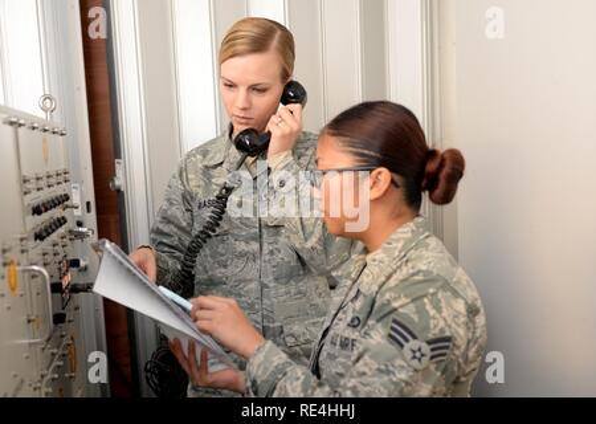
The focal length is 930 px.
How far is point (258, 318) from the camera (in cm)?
198.4
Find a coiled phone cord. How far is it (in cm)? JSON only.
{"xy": [203, 237], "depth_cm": 199.2}
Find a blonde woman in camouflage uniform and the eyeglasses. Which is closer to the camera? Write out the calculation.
Blonde woman in camouflage uniform: pixel (253, 239), depth: about 198.1 cm
Eyeglasses: pixel (322, 172), depth: about 159.0 cm
Depths: 159.0 < 198.1
Closer to the camera: eyeglasses
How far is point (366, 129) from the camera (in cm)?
154.2
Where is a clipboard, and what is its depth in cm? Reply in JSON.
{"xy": [151, 304], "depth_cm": 154.8}
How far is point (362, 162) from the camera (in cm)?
153.9
